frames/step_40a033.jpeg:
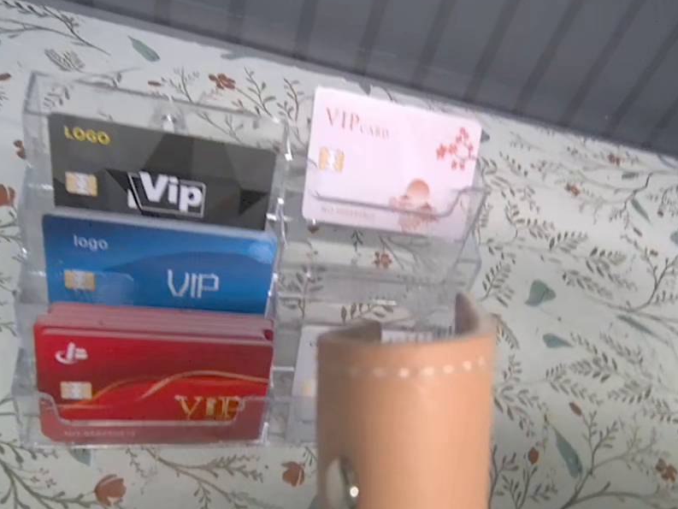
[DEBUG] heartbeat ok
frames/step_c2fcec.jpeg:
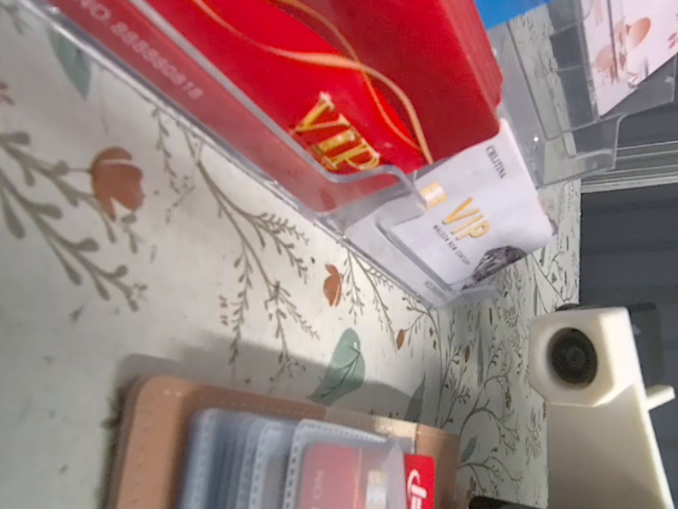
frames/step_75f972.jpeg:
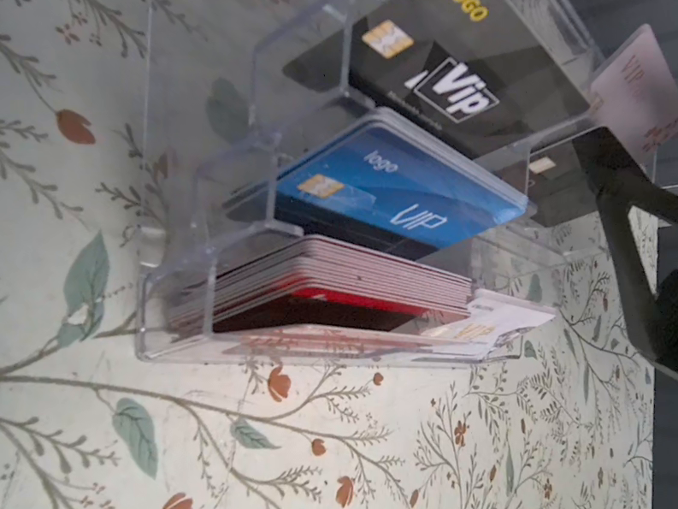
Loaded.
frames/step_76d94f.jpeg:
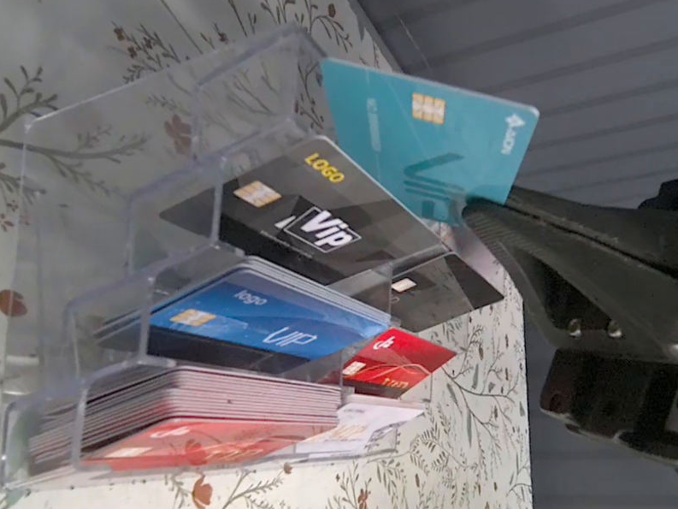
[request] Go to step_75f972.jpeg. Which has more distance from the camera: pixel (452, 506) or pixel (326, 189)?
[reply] Pixel (452, 506).
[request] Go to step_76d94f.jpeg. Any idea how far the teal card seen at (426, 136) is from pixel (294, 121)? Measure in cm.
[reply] Approximately 3.9 cm.
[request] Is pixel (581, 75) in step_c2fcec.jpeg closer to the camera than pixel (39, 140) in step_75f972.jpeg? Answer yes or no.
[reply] No.
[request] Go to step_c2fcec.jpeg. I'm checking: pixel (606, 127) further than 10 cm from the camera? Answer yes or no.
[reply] Yes.
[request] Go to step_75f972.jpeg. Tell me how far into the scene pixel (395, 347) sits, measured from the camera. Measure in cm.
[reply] Approximately 22.4 cm.
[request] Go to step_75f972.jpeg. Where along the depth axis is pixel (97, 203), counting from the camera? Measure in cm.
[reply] Approximately 16.4 cm.
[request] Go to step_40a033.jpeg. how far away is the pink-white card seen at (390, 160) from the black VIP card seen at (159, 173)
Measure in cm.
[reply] Approximately 10.5 cm.
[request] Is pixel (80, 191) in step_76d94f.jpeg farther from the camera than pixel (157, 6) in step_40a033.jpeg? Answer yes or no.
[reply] No.
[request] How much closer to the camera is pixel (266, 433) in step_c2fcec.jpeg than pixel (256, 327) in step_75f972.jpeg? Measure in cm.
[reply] 3.8 cm.
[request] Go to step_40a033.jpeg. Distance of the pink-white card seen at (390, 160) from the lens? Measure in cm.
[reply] Approximately 28.4 cm.
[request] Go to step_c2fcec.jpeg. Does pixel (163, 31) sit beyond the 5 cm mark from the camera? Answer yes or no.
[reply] Yes.
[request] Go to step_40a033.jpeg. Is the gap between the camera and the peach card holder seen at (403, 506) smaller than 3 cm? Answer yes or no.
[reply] No.
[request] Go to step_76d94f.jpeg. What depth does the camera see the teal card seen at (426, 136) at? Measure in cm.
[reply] Approximately 16.2 cm.
